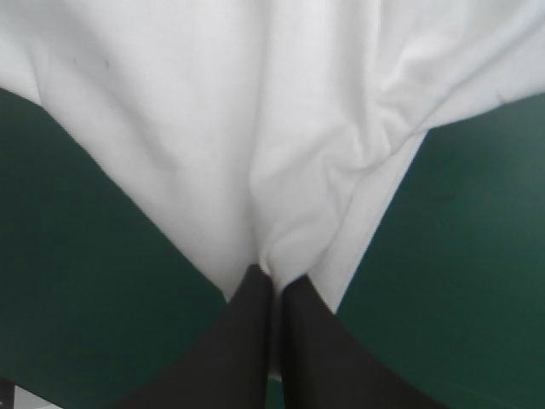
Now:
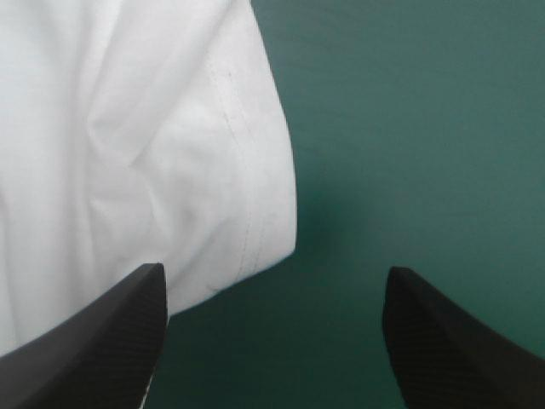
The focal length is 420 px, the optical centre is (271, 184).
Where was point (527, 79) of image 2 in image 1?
out of view
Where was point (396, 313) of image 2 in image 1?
on the gripper
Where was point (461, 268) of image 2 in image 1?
out of view
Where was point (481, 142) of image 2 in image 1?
out of view
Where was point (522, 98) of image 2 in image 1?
out of view
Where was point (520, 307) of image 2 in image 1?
out of view
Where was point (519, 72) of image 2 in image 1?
out of view
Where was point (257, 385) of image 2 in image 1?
[475, 288]
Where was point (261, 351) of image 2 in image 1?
[491, 255]
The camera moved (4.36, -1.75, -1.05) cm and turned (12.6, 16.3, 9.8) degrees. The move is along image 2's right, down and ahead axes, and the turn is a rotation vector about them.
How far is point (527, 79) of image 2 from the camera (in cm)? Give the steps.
Match in image 1: out of view, so can't triangulate
Depth ~ 16.3 cm
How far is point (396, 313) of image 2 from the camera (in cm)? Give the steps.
Match in image 1: it moves with the camera, so can't triangulate
Depth ~ 11.2 cm
